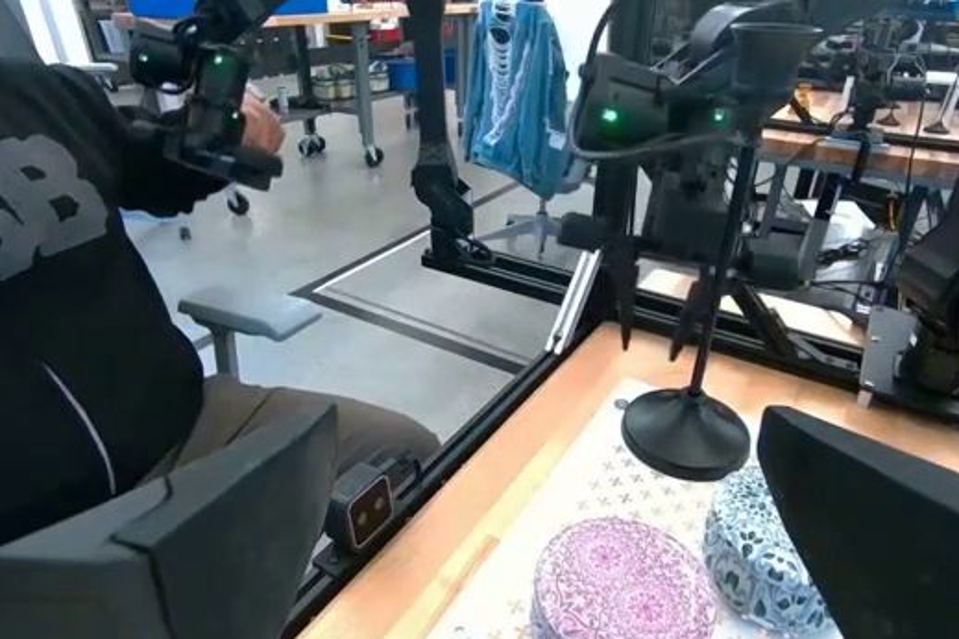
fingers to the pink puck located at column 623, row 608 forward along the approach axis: 5.3 centimetres.
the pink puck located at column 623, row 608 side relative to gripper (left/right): Right.
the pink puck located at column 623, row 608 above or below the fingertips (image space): Below.
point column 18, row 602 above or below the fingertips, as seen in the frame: Below.
